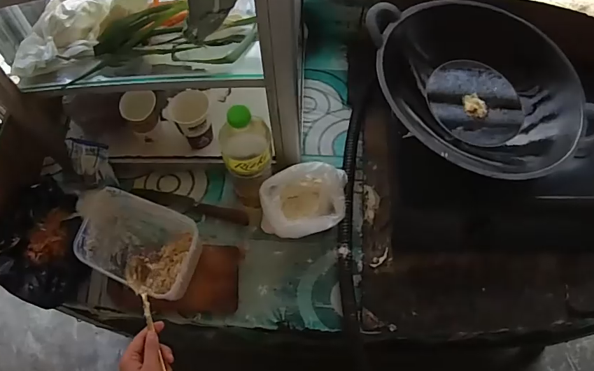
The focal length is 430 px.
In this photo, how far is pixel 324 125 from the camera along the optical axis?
85.0 cm

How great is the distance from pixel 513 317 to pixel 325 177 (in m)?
0.419

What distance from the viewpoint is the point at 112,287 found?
0.683 m

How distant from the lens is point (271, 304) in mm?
693

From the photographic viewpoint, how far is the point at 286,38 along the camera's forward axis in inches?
19.40

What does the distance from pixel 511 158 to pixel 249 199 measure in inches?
16.82

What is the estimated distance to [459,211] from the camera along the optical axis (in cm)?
74.2

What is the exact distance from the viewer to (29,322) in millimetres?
1419

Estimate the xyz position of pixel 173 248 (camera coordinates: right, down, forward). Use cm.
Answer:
(-20.5, 10.4, 68.9)

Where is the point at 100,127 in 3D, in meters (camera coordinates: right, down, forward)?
(-0.369, -0.106, 0.740)

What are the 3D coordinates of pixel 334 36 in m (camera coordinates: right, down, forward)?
(0.081, -0.337, 0.932)

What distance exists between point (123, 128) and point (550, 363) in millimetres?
1645

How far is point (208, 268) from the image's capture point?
72.3cm

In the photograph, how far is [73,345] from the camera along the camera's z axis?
141.0cm

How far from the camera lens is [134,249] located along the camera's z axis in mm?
720
